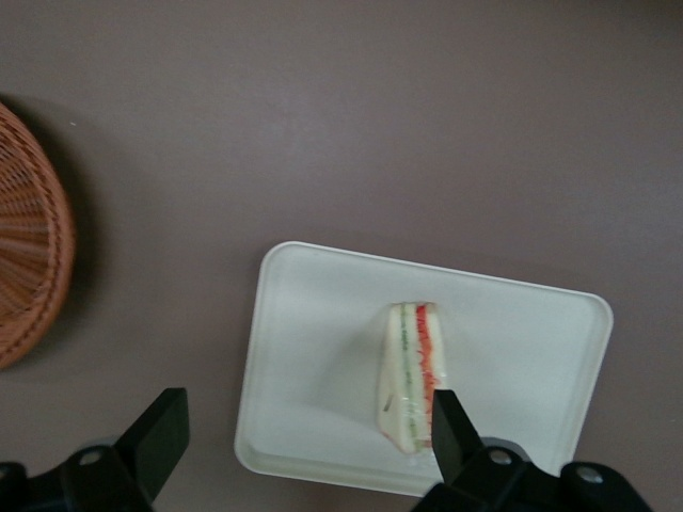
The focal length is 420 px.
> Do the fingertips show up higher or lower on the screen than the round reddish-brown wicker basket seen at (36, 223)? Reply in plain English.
In the image, the fingertips appear lower than the round reddish-brown wicker basket seen at (36, 223).
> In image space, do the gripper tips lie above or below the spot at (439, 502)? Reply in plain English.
The gripper tips appear above the spot at (439, 502) in the 2D image.
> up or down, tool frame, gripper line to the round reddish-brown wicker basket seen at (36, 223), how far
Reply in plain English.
Go 4.9 centimeters up.
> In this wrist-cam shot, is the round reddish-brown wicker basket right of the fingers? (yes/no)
no
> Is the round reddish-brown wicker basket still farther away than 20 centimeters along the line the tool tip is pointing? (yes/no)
yes
